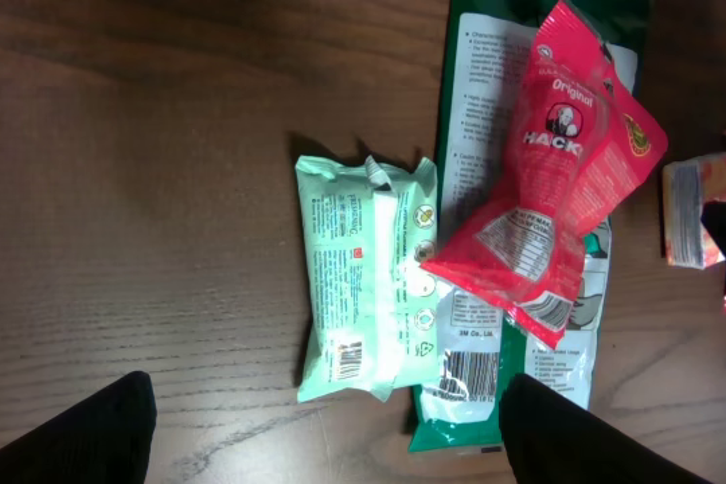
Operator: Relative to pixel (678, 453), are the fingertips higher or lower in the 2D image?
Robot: higher
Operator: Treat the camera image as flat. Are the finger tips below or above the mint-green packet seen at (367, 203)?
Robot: below
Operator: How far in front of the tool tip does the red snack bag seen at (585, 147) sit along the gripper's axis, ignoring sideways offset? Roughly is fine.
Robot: 14 centimeters
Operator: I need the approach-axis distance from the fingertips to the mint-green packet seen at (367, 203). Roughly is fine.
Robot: 14 centimeters
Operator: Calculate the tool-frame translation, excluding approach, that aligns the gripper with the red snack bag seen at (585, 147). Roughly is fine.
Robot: right 13 centimeters and up 2 centimeters
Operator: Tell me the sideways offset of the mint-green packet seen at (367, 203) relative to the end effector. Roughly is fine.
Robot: right 2 centimeters
